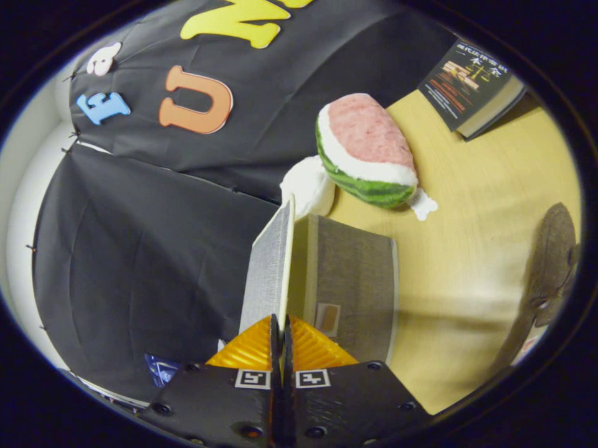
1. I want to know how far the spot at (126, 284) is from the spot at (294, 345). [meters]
about 1.158 m
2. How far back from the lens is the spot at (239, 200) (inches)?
about 40.3 in
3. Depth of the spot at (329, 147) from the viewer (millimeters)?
about 306 mm
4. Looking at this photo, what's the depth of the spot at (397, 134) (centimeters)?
about 26.2 cm
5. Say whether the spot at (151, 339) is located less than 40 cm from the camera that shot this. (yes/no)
no
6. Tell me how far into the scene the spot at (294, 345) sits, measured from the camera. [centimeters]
about 9.2 cm
